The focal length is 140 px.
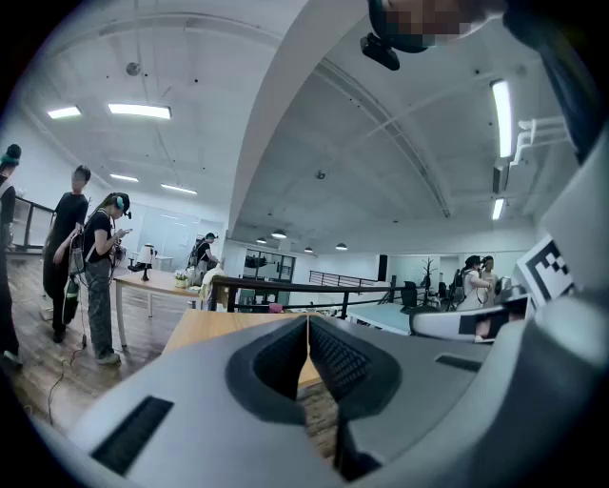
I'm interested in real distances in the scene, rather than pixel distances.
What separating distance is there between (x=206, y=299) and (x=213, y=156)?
12.477ft

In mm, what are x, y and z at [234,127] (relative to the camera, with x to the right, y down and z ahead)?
(-1413, -2336, 2239)

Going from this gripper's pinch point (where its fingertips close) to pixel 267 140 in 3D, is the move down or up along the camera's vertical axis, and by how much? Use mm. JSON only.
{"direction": "up", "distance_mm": 914}

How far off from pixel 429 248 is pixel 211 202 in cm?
807.8

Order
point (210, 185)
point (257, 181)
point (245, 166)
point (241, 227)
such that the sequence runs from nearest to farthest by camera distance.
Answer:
point (245, 166) < point (257, 181) < point (210, 185) < point (241, 227)

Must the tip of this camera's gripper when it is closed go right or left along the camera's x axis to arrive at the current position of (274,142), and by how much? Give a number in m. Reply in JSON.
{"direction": "left", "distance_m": 0.621}

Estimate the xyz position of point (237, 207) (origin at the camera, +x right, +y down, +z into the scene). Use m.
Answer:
(-1.346, -0.719, 2.658)

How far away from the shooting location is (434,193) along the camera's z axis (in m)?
2.801

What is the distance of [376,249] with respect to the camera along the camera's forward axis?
5.292 meters

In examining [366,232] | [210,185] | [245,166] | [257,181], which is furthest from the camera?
[366,232]

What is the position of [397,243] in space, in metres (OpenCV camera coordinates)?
(3.479, 0.009, 4.846)

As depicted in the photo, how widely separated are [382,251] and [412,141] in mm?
4167

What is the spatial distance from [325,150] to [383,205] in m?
2.728

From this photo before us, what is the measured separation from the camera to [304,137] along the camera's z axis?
2.354 metres

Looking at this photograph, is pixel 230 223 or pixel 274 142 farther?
pixel 230 223

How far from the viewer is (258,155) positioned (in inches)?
48.20

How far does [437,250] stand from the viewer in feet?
12.634

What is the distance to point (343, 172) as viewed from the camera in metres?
3.128

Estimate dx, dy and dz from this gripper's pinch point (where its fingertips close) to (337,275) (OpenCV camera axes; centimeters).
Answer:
(151.6, 148.1, 641.9)

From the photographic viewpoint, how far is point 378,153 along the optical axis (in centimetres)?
238.3

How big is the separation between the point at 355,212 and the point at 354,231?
1316 millimetres

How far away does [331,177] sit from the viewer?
3.389 meters

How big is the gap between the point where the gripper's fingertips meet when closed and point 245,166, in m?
1.686

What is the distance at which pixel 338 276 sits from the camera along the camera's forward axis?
6.457 meters

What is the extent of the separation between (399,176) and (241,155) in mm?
3364

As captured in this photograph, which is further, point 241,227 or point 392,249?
point 241,227

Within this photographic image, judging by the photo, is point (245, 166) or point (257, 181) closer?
point (245, 166)
